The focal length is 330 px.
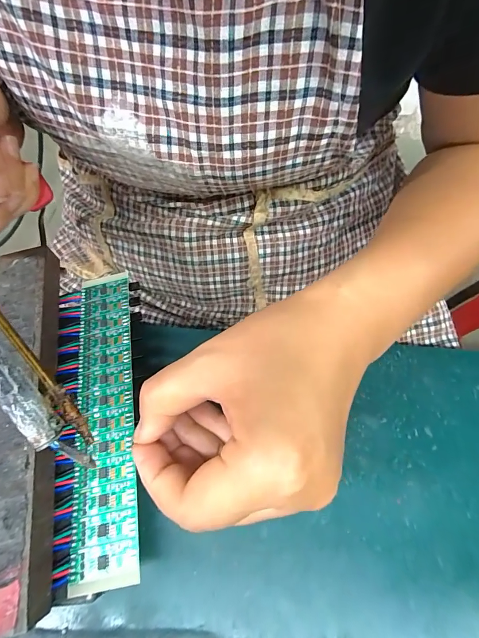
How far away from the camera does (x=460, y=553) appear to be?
17.0 cm

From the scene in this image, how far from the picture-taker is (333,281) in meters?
0.160

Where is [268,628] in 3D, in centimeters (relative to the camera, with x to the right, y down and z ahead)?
(1.3, 13.7, 16.0)

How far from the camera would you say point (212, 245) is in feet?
0.911

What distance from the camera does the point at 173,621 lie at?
0.162 m

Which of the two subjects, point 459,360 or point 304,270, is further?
point 304,270

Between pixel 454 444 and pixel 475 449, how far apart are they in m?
0.011

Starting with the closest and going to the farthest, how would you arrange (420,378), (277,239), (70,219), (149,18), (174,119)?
(149,18) → (174,119) → (420,378) → (277,239) → (70,219)

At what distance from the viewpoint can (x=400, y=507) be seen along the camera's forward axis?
17.8 centimetres

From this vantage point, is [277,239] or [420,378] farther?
[277,239]

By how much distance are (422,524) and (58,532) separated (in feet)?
0.576

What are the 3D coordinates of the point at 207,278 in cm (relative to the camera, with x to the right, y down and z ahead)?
(-2.9, -3.8, 29.4)

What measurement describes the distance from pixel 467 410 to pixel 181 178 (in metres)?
0.213

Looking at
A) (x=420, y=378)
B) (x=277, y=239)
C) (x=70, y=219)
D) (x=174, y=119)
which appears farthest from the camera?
(x=70, y=219)

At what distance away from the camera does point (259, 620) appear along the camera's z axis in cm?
16.1

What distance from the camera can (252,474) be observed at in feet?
0.393

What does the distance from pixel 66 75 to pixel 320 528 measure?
259 mm

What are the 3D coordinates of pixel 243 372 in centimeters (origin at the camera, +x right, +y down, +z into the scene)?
(0.2, 2.1, 13.8)

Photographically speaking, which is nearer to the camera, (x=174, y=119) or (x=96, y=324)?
(x=174, y=119)

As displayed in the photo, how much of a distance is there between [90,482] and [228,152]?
0.183 metres

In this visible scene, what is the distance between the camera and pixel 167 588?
167 mm

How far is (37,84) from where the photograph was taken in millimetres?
163

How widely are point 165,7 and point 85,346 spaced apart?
0.177 m
